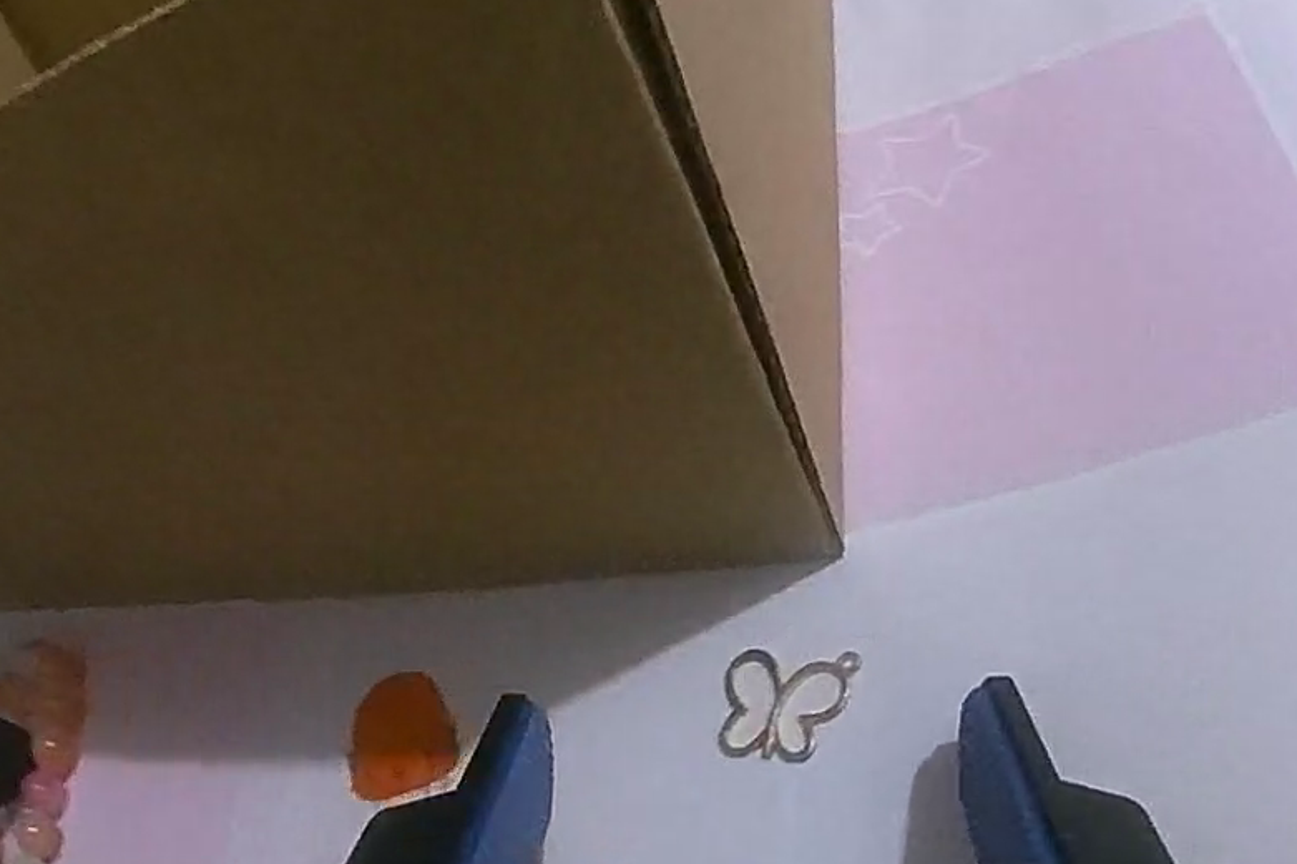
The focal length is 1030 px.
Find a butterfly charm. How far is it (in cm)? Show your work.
Position in the image: (786, 702)
Edges: (725, 704), (845, 708)
Size in the image = sqrt((845 - 725)**2 + (708 - 704)**2) = 120 px
Physical size ~ 1.7 cm
Depth = focal length * physical size / size in the image = 1030 * 1.7 / 120 = 14.6 cm
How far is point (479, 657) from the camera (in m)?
0.160
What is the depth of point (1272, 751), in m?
0.111
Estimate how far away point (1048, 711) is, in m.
0.128
